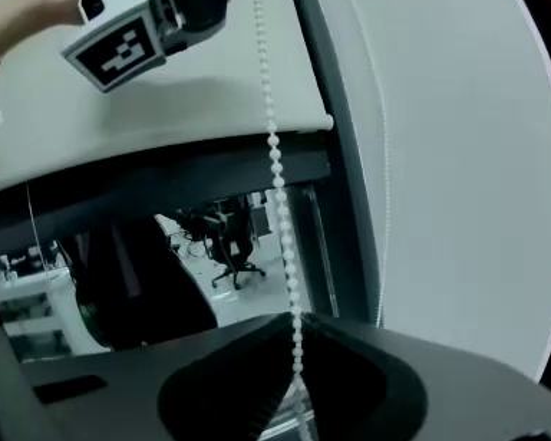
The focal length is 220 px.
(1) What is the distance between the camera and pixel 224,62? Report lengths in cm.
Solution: It's 25.6 centimetres away.
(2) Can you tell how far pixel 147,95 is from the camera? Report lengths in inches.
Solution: I'd estimate 9.2 inches.
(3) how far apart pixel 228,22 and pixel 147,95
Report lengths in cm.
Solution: Roughly 16.3 centimetres.
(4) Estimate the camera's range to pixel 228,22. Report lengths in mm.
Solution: 249 millimetres from the camera.
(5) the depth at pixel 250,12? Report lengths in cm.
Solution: Maybe 25.7 centimetres.
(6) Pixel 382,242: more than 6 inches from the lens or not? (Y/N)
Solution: Y
